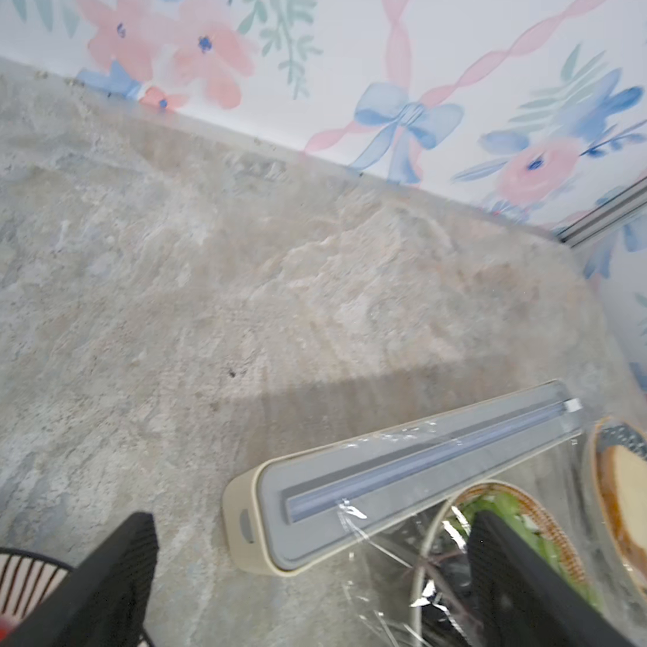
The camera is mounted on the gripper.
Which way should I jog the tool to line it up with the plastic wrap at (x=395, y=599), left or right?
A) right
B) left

A

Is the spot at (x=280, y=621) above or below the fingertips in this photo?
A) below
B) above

A

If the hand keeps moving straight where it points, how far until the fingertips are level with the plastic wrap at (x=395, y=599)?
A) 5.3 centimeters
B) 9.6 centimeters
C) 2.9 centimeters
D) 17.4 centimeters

B

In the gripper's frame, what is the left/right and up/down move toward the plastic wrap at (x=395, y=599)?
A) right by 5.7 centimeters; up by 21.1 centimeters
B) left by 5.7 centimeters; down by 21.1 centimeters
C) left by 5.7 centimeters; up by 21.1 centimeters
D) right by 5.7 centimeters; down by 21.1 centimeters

D

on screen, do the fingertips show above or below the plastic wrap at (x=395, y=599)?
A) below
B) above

B

